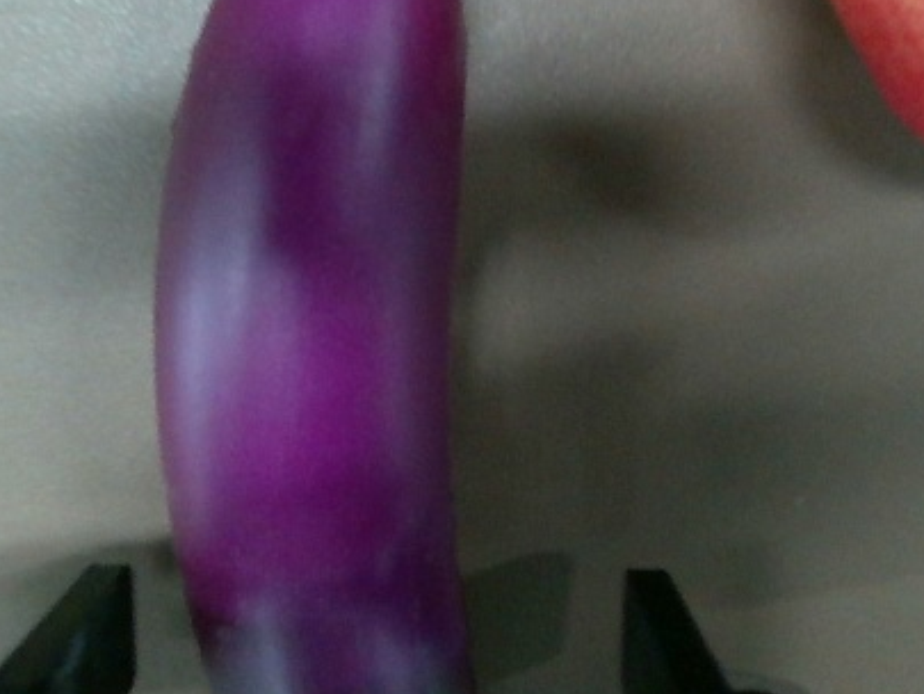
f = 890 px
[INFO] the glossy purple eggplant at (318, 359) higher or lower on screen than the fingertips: higher
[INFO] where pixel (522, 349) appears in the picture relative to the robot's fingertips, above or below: above
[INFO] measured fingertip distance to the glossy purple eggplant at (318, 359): 75 mm
